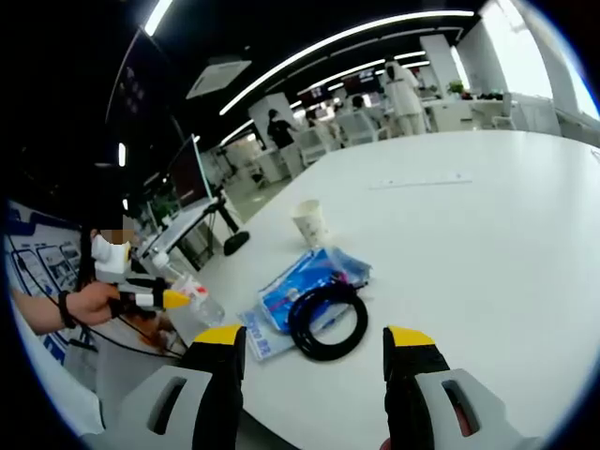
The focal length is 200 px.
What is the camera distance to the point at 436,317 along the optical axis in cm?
18.9

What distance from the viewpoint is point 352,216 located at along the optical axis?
0.455 metres

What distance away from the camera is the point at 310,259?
1.132 feet

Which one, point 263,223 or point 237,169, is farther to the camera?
point 237,169

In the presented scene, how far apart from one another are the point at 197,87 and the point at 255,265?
125.15 inches

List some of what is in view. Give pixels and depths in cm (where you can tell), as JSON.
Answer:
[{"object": "blue packet", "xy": [299, 286], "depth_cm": 29.9}, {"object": "black cable coil", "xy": [328, 319]}]

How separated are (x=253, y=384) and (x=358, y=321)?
17.1 cm

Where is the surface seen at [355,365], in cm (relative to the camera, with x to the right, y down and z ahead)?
(5.3, 15.1, 18.9)

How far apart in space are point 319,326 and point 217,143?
5.426 m

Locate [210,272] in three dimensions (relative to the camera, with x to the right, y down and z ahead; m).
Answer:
(-0.293, 0.112, 0.528)

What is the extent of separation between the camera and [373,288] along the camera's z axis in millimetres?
271

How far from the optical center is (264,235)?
0.568 metres

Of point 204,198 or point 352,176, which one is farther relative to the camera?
point 352,176

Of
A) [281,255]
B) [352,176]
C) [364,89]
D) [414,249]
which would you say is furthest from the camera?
[364,89]

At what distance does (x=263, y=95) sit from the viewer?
4.206 meters

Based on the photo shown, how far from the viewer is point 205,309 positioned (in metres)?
0.312

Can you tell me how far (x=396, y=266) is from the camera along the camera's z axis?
284 millimetres

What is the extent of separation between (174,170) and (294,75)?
5049 millimetres
